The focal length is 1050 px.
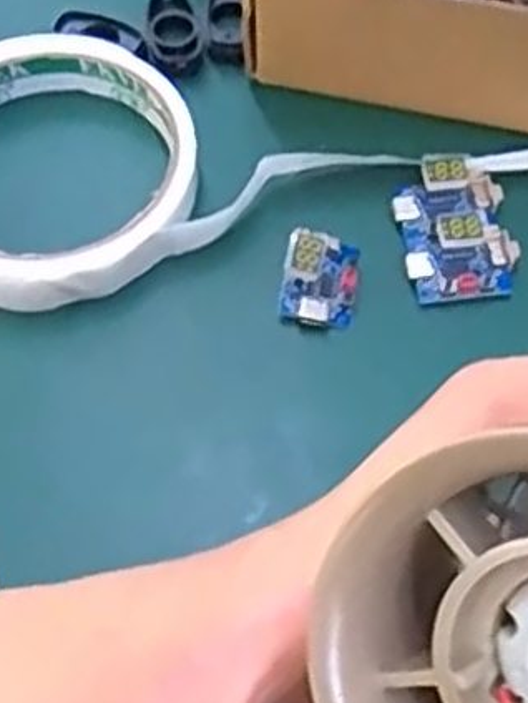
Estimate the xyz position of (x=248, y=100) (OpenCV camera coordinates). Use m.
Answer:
(-0.005, -0.085, 0.365)

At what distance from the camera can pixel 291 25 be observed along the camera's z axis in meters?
0.330

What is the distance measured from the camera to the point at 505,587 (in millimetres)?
126

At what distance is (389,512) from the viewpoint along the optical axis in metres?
0.126

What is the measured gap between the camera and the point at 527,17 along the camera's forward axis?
1.007ft

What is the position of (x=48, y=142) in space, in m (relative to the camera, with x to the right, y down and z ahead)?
(-0.072, -0.069, 0.362)

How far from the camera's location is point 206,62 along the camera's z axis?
0.364 m

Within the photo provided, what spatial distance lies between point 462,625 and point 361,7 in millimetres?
229

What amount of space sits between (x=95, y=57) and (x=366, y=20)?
0.291ft

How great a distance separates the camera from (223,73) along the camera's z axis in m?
0.364

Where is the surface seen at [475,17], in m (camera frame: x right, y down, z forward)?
(0.062, -0.096, 0.309)

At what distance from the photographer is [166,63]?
1.180ft

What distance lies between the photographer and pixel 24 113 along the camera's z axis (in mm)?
361

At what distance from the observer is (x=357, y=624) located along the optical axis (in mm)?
131
